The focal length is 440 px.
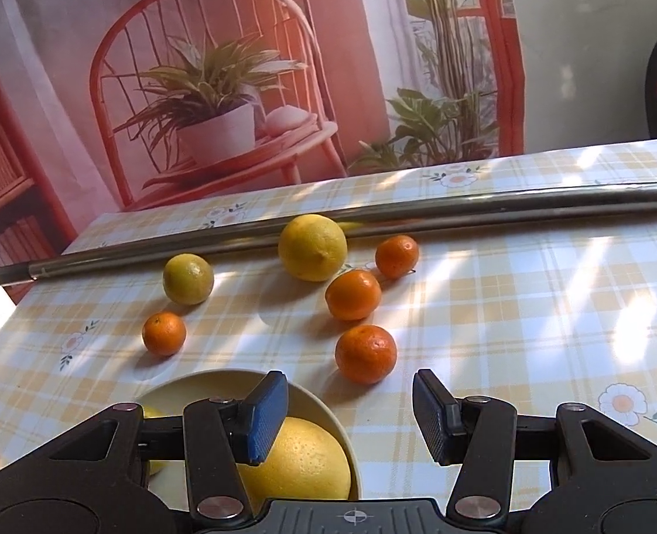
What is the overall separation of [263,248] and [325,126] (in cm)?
45.8

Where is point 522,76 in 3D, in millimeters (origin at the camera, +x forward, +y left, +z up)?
(906, -458, 460)

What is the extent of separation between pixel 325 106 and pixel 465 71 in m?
0.329

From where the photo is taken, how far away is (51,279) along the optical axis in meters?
0.537

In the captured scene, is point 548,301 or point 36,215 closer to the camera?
point 548,301

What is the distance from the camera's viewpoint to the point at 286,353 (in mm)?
316

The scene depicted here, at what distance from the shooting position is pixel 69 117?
0.617 metres

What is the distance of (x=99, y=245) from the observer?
57.6cm

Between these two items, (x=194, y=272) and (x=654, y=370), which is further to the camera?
(x=194, y=272)

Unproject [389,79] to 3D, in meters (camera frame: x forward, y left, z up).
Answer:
(0.813, -0.117, 0.374)

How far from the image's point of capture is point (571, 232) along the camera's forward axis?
33.0cm

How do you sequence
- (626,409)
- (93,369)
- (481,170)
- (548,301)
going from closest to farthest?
(626,409) < (548,301) < (93,369) < (481,170)

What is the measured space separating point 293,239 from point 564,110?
1292mm

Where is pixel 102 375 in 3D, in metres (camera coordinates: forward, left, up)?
(0.348, 0.205, -0.095)

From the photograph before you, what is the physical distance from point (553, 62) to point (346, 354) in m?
1.331

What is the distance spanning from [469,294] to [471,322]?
0.097ft

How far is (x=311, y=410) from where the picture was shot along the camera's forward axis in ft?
0.783

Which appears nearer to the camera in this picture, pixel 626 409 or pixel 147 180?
pixel 626 409

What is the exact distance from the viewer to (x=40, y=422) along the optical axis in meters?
0.316

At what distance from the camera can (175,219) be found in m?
0.564

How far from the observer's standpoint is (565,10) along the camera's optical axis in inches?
40.77

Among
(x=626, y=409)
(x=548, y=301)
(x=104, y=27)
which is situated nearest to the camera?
(x=626, y=409)

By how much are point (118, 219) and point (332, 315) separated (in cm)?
47.5
